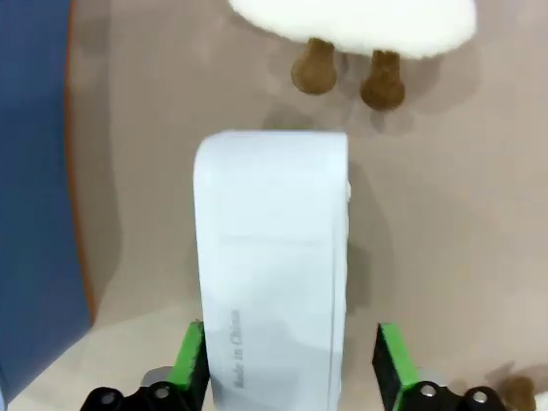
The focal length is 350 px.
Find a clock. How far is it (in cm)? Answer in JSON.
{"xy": [272, 282], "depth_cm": 10.4}
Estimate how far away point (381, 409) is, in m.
0.183
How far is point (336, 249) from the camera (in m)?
0.099
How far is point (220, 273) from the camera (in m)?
0.107
